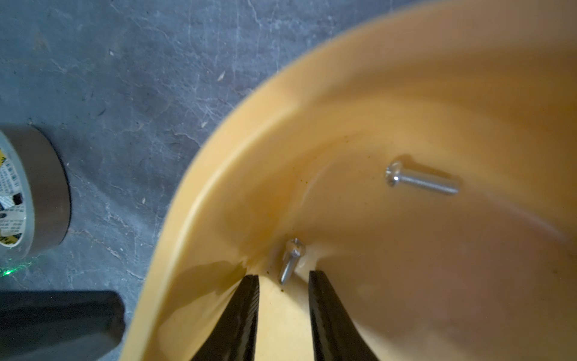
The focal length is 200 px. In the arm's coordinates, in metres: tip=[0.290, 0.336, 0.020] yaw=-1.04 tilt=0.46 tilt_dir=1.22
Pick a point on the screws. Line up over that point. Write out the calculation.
Screws: at (290, 259)
Spot straight below the gripper: (289, 281)
Offset right in the picture ≈ 0.001 m
Offset up in the picture ≈ 0.012 m
Picture right, in the arm's axes = (cos(yaw), sin(yaw)) = (cos(-1.04), sin(-1.04)) = (0.506, -0.862)
Picture up, in the arm's axes = (-sin(yaw), cos(yaw)) = (0.862, 0.506)
Move = offset right · picture right + offset up · picture up = 0.001 · (0.506, -0.862) + 0.012 · (0.862, 0.506) = (0.011, 0.005) m
New position = tip + move = (0.290, 0.336) + (0.011, 0.005) = (0.301, 0.341) m
Distance to move = √(0.011² + 0.005²) = 0.012 m
Lined up already (within 0.02 m)? 0.012 < 0.02, so yes
